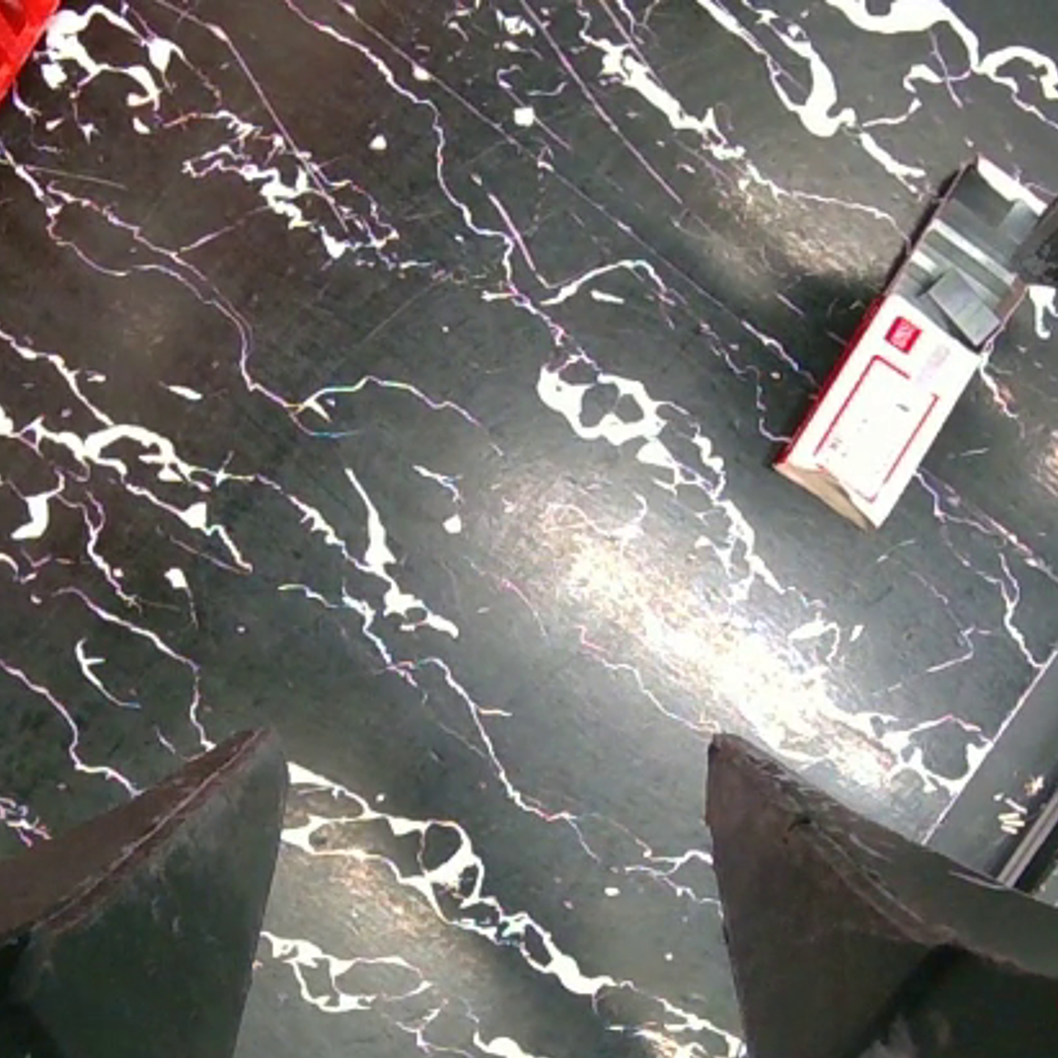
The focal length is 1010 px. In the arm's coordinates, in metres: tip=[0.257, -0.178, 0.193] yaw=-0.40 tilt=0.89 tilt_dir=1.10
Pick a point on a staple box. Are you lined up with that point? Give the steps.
Staple box: pixel (881, 408)
Spot straight below the gripper: (447, 696)
Offset right in the picture ≈ 0.141 m
Offset up in the picture ≈ 0.097 m
Picture right, in the arm's axes = (cos(yaw), sin(yaw)) = (cos(-0.40), sin(-0.40)) = (0.921, -0.389)
Picture up, in the arm's axes = (-sin(yaw), cos(yaw)) = (0.389, 0.921)
Move = offset right × picture right + offset up × picture up = 0.141 × (0.921, -0.389) + 0.097 × (0.389, 0.921) = (0.168, 0.034) m
Target = tip + move = (0.257, -0.178) + (0.168, 0.034) = (0.425, -0.144) m
Length of the move = √(0.168² + 0.034²) = 0.171 m
Lined up (within 0.02 m)? 0.171 ≥ 0.02, so no
